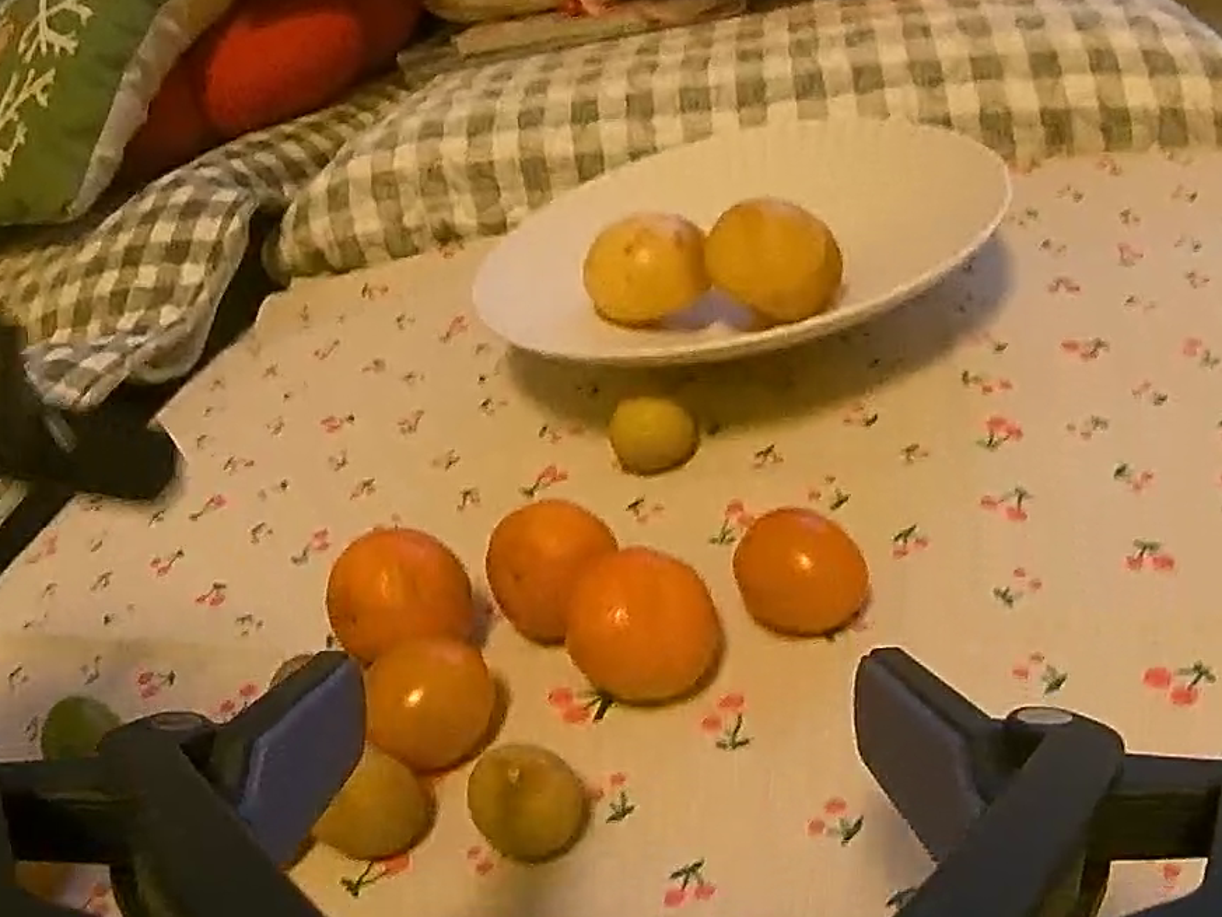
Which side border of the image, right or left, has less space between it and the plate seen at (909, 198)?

right

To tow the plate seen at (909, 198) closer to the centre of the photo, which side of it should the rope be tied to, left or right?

left

